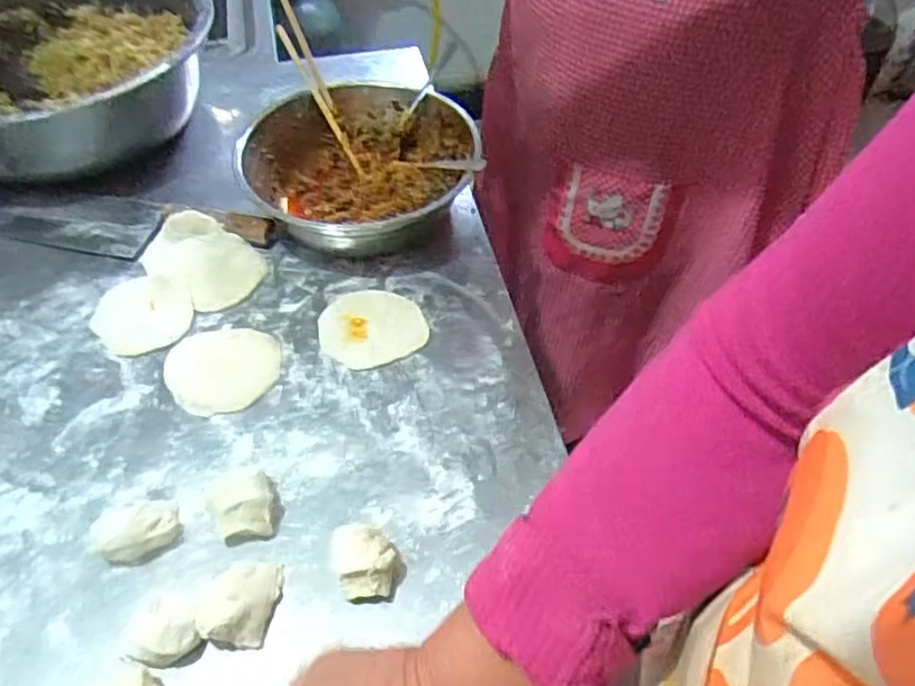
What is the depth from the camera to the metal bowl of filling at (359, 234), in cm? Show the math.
Opposite edges: (235, 150), (482, 150)
Physical size parallel to the image plane ≈ 26.1 cm
Apparent size = 482 - 235 = 247 px
Focal length ≈ 730 px
Depth = focal length * physical size / apparent size = 730 * 26.1 / 247 = 77.1 cm
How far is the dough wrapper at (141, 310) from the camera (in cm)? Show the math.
Opposite edges: (90, 316), (193, 316)
Physical size parallel to the image plane ≈ 9.9 cm
Apparent size = 193 - 90 = 103 px
Depth = focal length * physical size / apparent size = 730 * 9.9 / 103 = 70.2 cm
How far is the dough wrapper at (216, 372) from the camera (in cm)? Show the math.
Opposite edges: (163, 370), (281, 370)
Physical size parallel to the image plane ≈ 10.6 cm
Apparent size = 281 - 163 = 118 px
Depth = focal length * physical size / apparent size = 730 * 10.6 / 118 = 65.6 cm
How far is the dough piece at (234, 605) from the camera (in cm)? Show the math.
Opposite edges: (199, 601), (279, 601)
Physical size parallel to the image plane ≈ 5.6 cm
Apparent size = 279 - 199 = 80 px
Depth = focal length * physical size / apparent size = 730 * 5.6 / 80 = 51.1 cm
